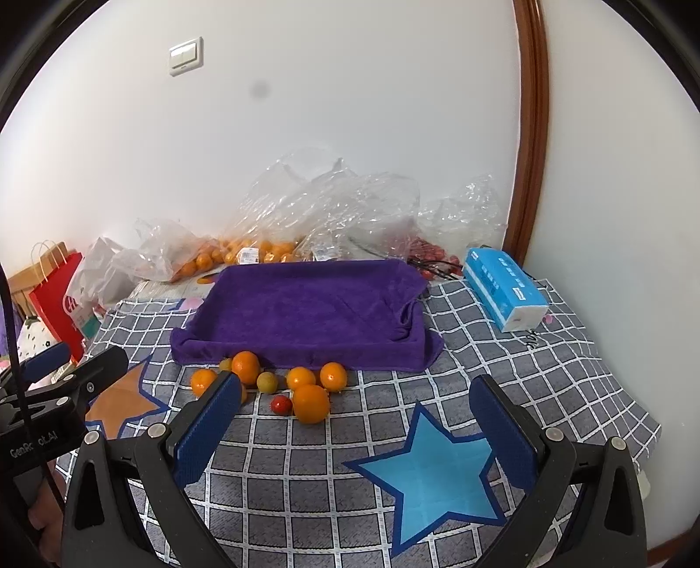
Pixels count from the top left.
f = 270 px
The distance from the camera to the spot at pixel (456, 237) exceeds that to the blue tissue pack at (502, 288) by 6.7 inches.
Comparing the spot at pixel (321, 342) with the spot at pixel (393, 219), the object at greater depth is the spot at pixel (393, 219).
Of the pair the spot at pixel (344, 430) and the spot at pixel (208, 315), the one farther out is the spot at pixel (208, 315).
Looking through the camera, the spot at pixel (343, 318) is about 15.8 inches away.
